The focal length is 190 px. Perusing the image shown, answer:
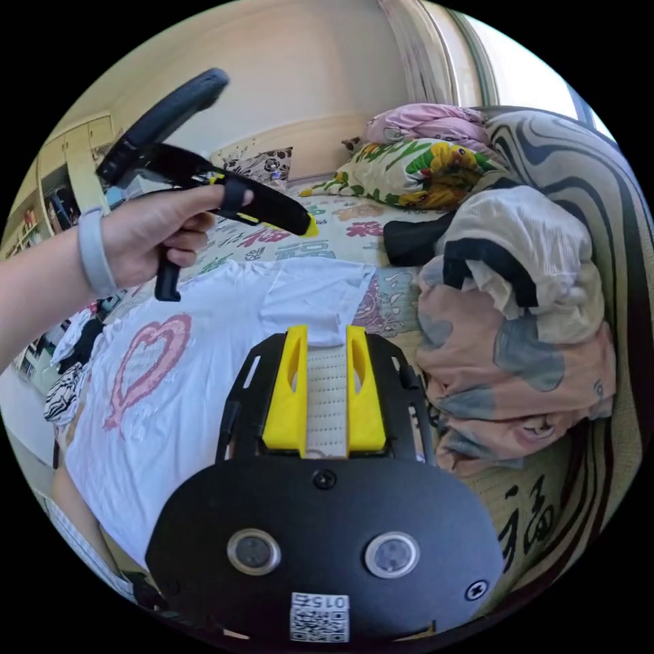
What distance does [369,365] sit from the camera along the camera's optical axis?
8.7 cm

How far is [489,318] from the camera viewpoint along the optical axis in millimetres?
129

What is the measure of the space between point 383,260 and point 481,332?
0.231 meters

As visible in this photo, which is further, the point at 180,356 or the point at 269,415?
the point at 180,356

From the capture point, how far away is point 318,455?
142mm

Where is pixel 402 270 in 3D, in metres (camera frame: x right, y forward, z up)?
(0.128, 0.297, 0.101)

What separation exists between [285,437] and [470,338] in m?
0.159

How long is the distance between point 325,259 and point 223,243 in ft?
1.492

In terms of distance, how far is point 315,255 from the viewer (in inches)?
14.42

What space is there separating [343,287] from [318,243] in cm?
18.3

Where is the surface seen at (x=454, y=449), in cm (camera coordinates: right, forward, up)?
(10.6, 11.9, -9.8)

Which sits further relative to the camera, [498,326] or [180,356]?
[180,356]

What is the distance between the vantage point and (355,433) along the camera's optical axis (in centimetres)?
6.1

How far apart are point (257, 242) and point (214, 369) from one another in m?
0.393

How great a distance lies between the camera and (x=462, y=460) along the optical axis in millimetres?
113

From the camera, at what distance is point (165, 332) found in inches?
11.57

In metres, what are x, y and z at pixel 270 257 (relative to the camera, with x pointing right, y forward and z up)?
(-0.123, 0.397, 0.163)

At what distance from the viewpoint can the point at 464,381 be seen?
0.430ft

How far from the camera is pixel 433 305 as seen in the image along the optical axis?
199 millimetres

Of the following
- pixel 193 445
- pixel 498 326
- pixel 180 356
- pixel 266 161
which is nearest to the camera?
pixel 498 326

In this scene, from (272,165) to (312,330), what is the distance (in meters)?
1.561

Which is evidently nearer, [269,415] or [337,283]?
[269,415]

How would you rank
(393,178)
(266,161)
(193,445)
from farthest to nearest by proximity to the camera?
(266,161)
(393,178)
(193,445)
